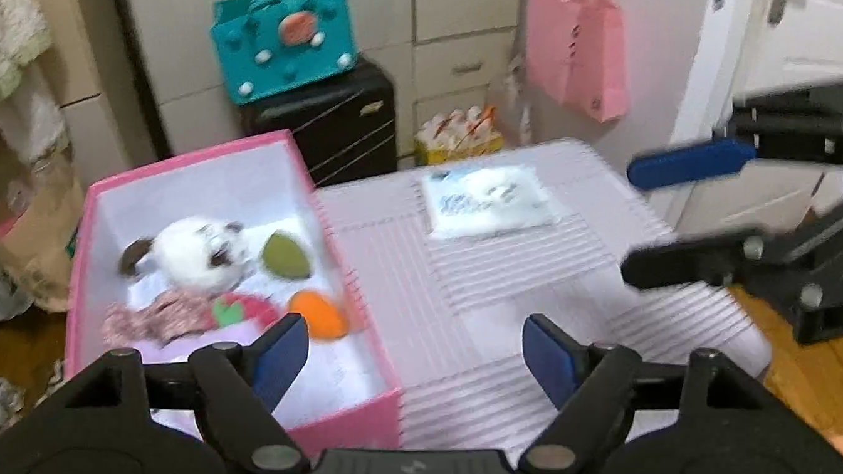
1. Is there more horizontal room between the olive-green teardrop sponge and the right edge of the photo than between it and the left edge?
Yes
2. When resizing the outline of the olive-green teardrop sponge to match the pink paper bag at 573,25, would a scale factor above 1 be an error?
No
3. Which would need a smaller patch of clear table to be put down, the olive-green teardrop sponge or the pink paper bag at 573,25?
The olive-green teardrop sponge
